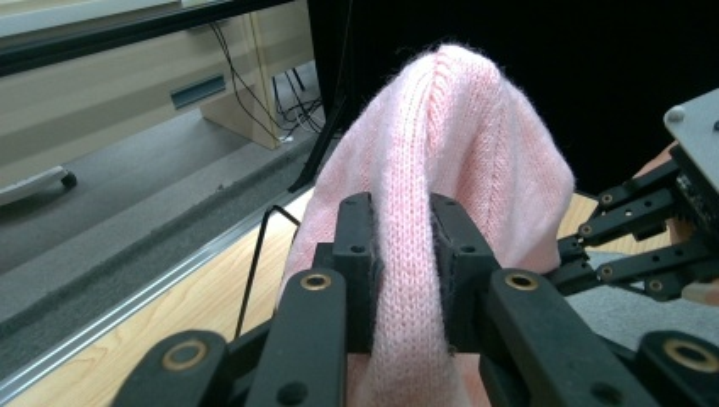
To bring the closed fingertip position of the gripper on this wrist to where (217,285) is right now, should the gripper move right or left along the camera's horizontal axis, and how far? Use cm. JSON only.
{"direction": "left", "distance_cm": 16.2}

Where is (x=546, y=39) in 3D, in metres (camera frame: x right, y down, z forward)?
(0.525, -0.461, 1.027)

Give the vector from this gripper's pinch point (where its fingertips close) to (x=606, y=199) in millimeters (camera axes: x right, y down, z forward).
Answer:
(140, -10, 109)

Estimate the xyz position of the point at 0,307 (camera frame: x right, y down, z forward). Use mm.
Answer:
(-1044, 302, 1064)

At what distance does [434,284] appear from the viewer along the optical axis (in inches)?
3.19

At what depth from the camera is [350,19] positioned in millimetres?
1224

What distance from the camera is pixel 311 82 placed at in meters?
2.175

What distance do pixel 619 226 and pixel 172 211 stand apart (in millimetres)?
1438

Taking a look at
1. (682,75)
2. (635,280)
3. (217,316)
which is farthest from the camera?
(682,75)

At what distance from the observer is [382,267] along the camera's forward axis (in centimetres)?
8.4

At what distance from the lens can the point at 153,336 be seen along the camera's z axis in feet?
1.144

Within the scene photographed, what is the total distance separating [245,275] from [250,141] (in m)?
1.431

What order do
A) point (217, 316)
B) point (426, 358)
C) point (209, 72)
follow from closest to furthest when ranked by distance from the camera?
point (426, 358) → point (217, 316) → point (209, 72)

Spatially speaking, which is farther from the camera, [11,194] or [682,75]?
[11,194]

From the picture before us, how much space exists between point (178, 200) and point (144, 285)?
39.7cm

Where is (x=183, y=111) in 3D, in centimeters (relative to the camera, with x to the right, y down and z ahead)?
(-61.9, -32.5, 128.6)

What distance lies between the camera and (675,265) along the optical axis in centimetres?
18.1

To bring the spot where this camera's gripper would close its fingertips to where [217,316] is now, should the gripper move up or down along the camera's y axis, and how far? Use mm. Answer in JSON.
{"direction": "down", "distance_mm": 104}

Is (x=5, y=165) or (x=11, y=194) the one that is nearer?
(x=5, y=165)

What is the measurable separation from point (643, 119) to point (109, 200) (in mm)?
1800

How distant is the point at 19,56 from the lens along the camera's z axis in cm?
65.4

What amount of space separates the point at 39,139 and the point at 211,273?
3.161 ft

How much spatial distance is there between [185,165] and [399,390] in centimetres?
170.0

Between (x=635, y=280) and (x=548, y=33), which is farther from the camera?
(x=548, y=33)

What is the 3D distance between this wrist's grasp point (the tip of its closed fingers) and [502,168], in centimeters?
4.3

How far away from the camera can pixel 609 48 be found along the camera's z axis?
93.9 cm

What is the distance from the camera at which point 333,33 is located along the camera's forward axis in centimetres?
130.5
